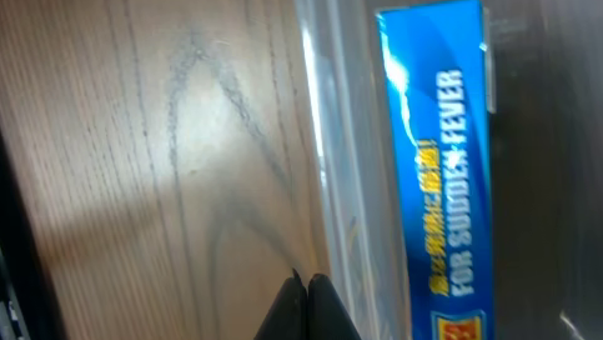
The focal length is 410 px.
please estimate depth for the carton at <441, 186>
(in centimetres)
Maybe 10.5 cm.

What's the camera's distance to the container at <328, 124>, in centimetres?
It's about 21.9 cm away.

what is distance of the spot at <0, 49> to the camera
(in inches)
10.7 in from the camera.

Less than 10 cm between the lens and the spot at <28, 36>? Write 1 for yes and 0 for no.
0

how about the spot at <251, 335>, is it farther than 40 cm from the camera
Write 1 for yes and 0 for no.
0

